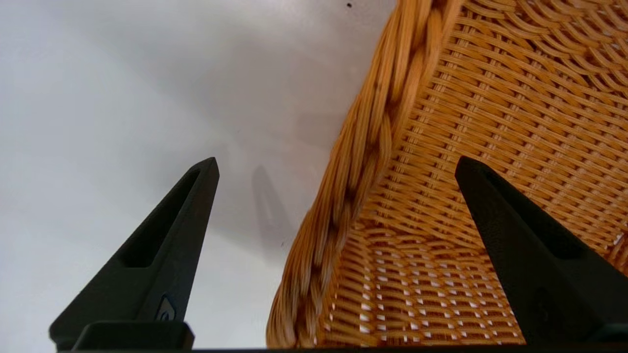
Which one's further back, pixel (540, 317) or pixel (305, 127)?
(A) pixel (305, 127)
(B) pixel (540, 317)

A

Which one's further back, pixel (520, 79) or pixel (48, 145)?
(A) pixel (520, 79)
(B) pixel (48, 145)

A

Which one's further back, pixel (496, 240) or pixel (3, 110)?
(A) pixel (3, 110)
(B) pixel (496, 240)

A

